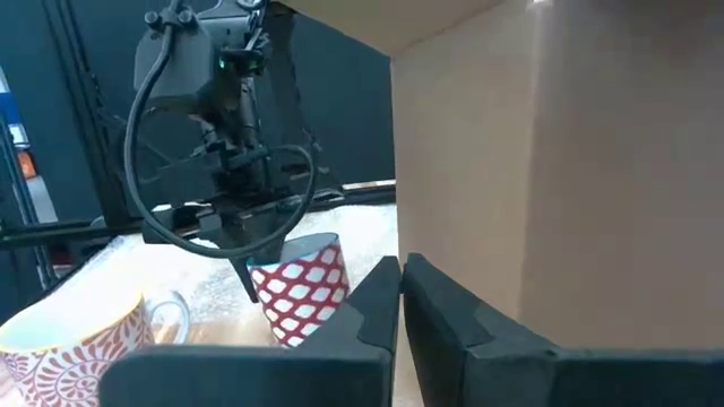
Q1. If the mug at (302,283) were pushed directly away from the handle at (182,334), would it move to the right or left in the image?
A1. Right

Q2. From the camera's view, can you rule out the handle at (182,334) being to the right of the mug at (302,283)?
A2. Yes

